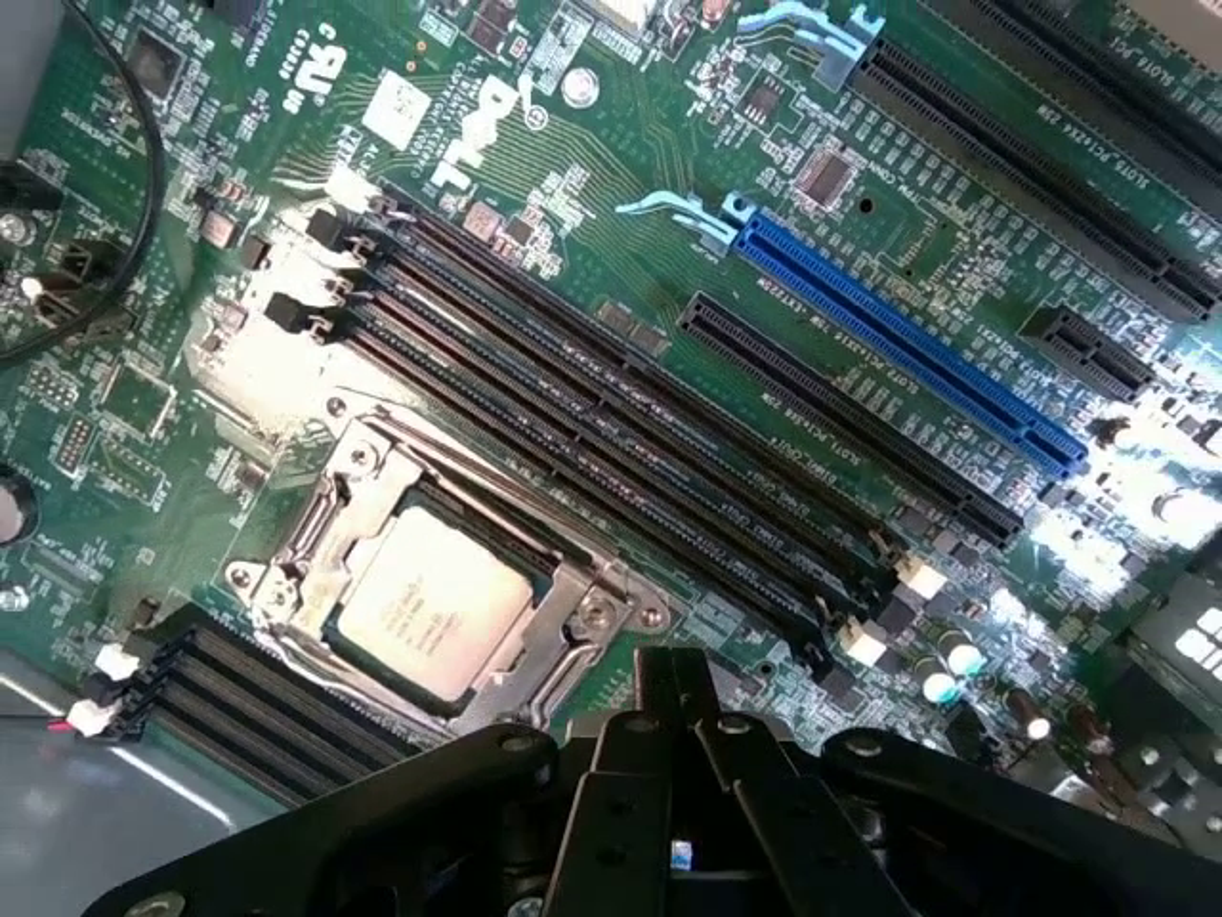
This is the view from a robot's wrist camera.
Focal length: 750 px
Operator: What would you say the width of the small square cpu at pixel column 428, row 606 is?
A. 1.9 centimeters
B. 3.8 centimeters
C. 7.6 centimeters
Robot: B
Operator: What depth does the camera see the small square cpu at pixel column 428, row 606 at?
A. 29.1 centimeters
B. 45.4 centimeters
C. 70.8 centimeters
D. 18.7 centimeters
Robot: D
Operator: If I drew a straight line from the green motherboard at pixel column 575, row 191 to the metal-framed socket at pixel column 306, row 554, how long would it be?
A. 84.5 centimeters
B. 21.8 centimeters
C. 42.9 centimeters
D. 11.1 centimeters
Robot: D
Operator: Find the distance between the green motherboard at pixel column 575, row 191 and the camera.
A. 29.4 centimeters
B. 51.9 centimeters
C. 16.6 centimeters
D. 9.4 centimeters
Robot: C
